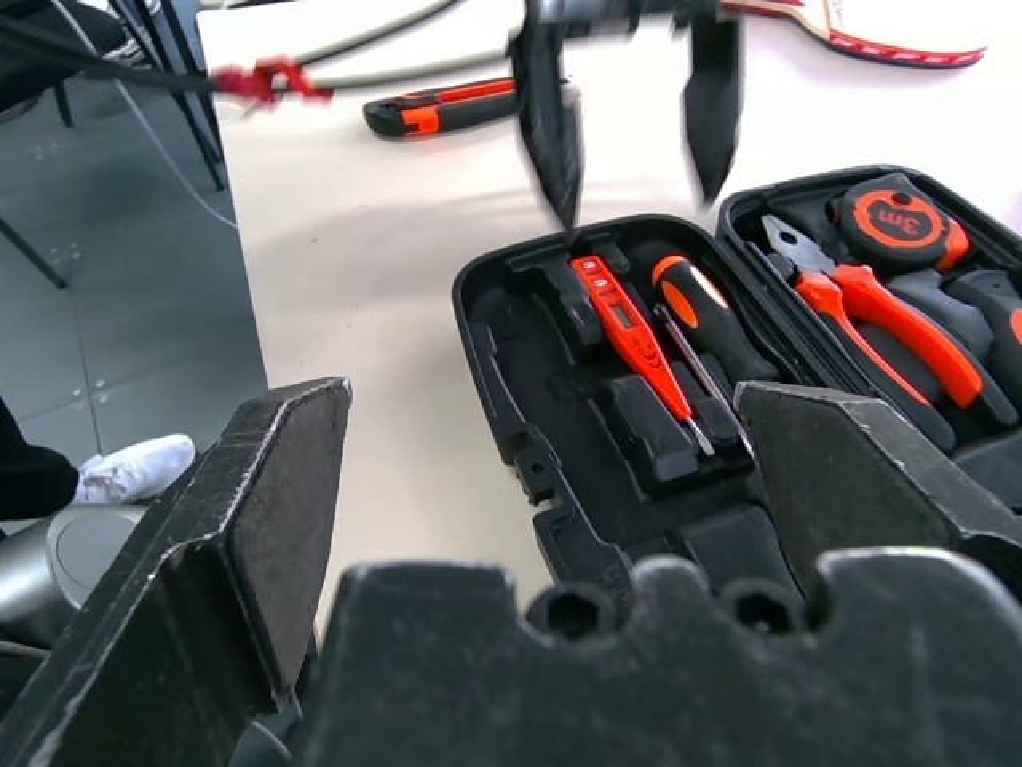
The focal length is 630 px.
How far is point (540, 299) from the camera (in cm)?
31.3
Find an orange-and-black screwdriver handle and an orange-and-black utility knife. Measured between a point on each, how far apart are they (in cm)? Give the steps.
Orange-and-black screwdriver handle: at (700, 307), depth ≈ 28.7 cm
Orange-and-black utility knife: at (423, 112), depth ≈ 40.4 cm
Gap across the image ≈ 19.8 cm
Depth gap = 40.4 - 28.7 = 11.7 cm
Total distance = √(gap across the image² + depth gap²) = √(19.8² + 11.7²) = 23.0 cm
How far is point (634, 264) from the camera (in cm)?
31.7
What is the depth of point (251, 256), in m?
0.355
